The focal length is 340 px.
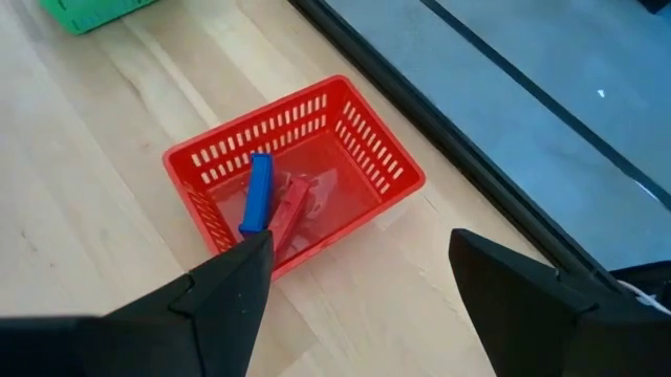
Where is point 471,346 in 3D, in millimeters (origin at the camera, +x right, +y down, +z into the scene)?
(105, 123, 259)

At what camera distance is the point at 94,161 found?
0.908ft

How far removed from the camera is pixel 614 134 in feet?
4.94

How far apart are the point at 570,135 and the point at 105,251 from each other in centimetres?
173.2

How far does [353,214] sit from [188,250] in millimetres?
134

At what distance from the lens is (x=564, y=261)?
0.29 meters

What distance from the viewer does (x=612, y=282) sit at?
277 millimetres

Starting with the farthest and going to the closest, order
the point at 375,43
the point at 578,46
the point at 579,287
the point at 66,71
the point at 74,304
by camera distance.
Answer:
the point at 578,46 > the point at 375,43 > the point at 66,71 > the point at 74,304 > the point at 579,287

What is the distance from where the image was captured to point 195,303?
2.43 inches

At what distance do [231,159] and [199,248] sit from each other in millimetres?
73

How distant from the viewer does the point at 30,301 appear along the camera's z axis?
0.760 ft

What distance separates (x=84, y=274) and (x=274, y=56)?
0.25 m

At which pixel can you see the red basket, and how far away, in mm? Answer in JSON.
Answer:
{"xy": [341, 186], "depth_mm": 294}

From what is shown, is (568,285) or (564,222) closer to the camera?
(568,285)

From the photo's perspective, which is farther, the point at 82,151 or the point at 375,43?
the point at 375,43

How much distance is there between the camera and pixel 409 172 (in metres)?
0.25

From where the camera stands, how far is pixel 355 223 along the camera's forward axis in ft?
0.74

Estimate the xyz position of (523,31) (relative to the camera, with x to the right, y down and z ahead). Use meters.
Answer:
(0.960, -0.783, 1.704)
